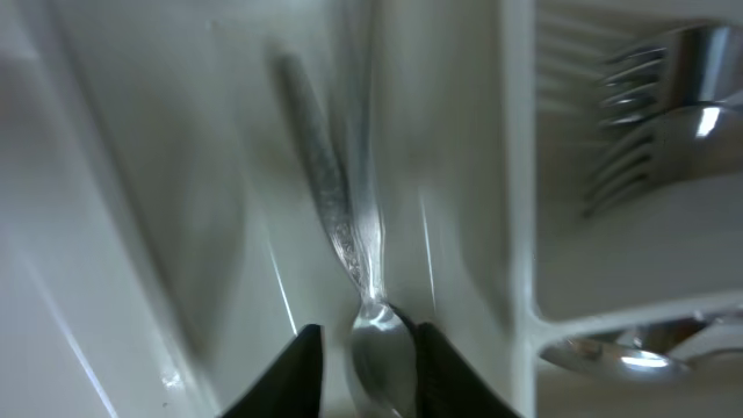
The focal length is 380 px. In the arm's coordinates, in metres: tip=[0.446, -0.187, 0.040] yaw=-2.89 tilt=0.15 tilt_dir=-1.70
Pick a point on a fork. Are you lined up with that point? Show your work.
Fork: at (679, 69)
Spot straight below the gripper: (365, 287)
Offset right in the image ~ 0.095 m
Offset up in the image ~ 0.068 m
Image right, in the arm's axes = (cos(yaw), sin(yaw)) = (cos(-2.89), sin(-2.89)) = (-0.969, -0.249)
Image up, in the arm's axes = (-sin(yaw), cos(yaw)) = (0.249, -0.969)
Move = offset right * image right + offset up * image up = 0.095 * (-0.969, -0.249) + 0.068 * (0.249, -0.969) = (-0.075, -0.090) m
Target = tip + move = (0.446, -0.187) + (-0.075, -0.090) = (0.371, -0.277) m
Length of the move = sqrt((-0.075)**2 + (-0.090)**2) = 0.117 m
Lined up (within 0.02 m)? 0.117 >= 0.02, so no
